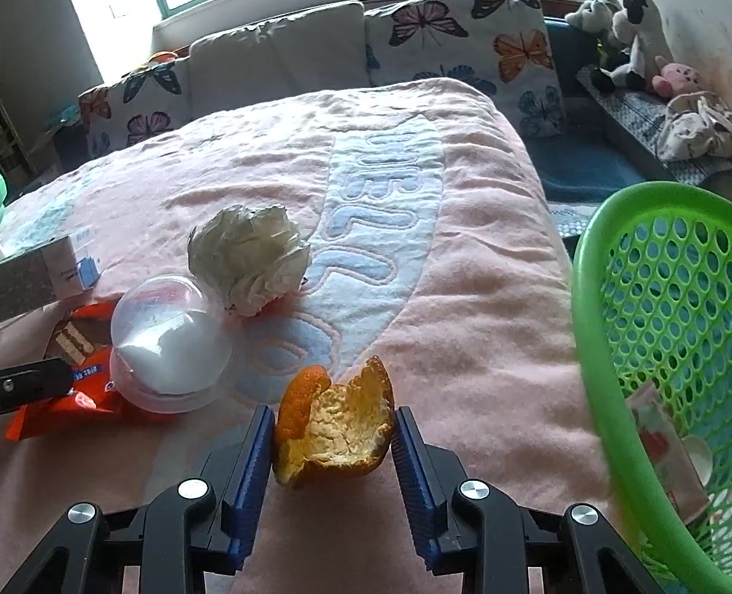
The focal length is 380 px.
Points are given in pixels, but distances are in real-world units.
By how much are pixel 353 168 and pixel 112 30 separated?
5.970 ft

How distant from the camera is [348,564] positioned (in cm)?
10.0

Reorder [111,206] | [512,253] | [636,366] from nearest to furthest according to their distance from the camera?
[512,253] → [636,366] → [111,206]

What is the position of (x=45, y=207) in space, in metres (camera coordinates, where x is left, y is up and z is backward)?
(0.529, 0.163, -0.453)

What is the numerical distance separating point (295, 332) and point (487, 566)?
13.8 cm

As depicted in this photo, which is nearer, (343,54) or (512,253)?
(512,253)

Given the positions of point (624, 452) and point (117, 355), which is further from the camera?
point (117, 355)

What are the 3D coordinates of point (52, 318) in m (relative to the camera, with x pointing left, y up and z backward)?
(0.240, -0.013, -0.218)

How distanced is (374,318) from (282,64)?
41.53 inches

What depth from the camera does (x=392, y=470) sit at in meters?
0.12

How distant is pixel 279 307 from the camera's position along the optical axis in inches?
7.41

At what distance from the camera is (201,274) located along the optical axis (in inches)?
6.39

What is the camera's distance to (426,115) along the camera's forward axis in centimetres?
34.8

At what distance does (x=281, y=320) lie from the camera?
7.17 inches

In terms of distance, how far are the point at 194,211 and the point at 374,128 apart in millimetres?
183

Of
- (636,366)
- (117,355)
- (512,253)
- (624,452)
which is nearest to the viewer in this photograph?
(624,452)

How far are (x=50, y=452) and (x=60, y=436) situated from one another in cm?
1.2

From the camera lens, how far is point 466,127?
0.30 meters

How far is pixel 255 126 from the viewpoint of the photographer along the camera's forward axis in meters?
0.41

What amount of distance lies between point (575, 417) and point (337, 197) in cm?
20.2

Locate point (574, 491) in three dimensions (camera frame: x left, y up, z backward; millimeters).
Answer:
(-72, -63, -102)

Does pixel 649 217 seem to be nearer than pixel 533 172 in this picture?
Yes

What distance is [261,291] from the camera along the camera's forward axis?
0.17 meters
